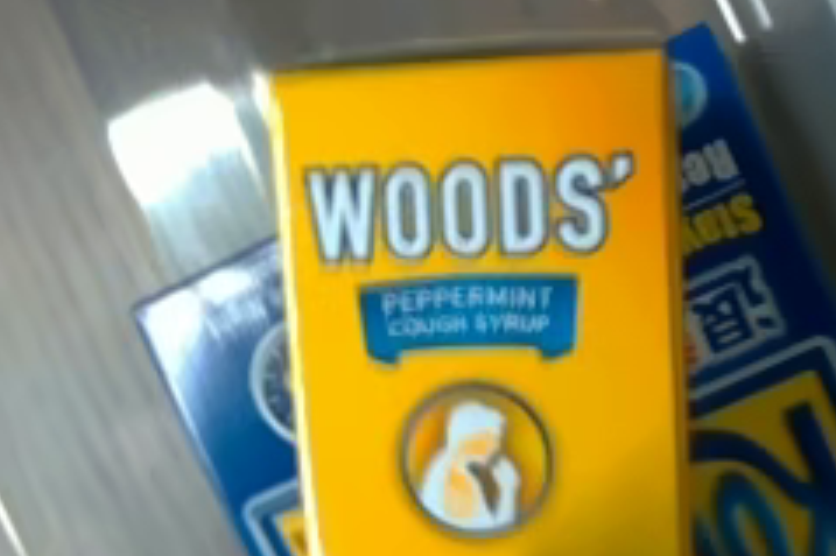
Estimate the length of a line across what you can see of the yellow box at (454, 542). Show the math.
Physical span ≈ 3.8 cm
Opposite edges: (313, 554), (682, 524)
Span in pixels = sqrt((682 - 313)^2 + (554 - 524)^2) = 370 px
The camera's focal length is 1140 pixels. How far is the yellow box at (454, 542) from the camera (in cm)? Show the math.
Depth = focal length * physical span / span in pixels = 1140 * 3.8 / 370 = 11.7 cm
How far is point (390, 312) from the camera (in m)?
0.12
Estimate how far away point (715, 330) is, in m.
0.16
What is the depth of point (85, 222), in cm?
21.0
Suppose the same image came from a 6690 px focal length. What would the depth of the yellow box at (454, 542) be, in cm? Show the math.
Depth = focal length * physical span / span in pixels = 6690 * 3.8 / 370 = 68.7 cm
